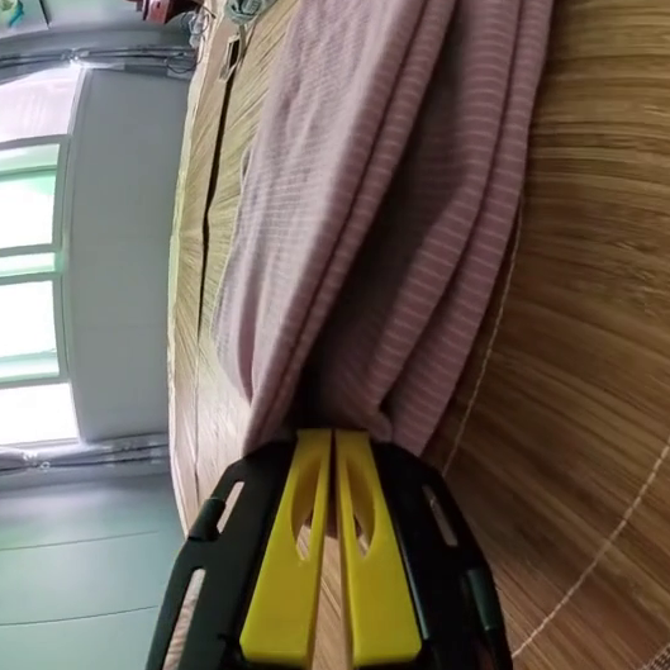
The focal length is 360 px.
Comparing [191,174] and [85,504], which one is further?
[85,504]

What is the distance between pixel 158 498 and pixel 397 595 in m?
2.627

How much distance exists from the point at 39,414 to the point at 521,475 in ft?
9.767

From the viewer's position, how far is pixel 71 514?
1.781 m

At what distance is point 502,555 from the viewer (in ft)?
0.361

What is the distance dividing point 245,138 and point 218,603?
0.583 m

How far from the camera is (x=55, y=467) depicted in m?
1.990

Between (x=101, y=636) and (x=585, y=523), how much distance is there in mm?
2087

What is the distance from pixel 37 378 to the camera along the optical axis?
6.476 ft

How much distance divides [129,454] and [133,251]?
1.397 meters

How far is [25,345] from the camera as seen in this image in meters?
1.943

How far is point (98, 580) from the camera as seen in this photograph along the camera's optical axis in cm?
138.5

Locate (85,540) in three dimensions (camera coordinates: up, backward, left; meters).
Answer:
(-1.164, -1.627, 1.579)

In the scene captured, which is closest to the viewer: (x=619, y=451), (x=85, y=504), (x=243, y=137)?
(x=619, y=451)

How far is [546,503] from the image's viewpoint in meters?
0.100

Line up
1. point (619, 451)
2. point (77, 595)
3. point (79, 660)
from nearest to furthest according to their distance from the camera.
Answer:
point (619, 451) < point (79, 660) < point (77, 595)

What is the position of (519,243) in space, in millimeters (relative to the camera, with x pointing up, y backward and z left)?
(35, -118, -64)

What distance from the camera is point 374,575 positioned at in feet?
0.210

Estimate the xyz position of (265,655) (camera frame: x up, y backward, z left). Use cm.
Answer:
(-5.7, -4.6, 1.3)

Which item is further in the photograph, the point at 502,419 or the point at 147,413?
the point at 147,413

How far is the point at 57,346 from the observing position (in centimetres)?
199.6

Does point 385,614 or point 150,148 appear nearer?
point 385,614

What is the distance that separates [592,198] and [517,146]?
0.030 metres
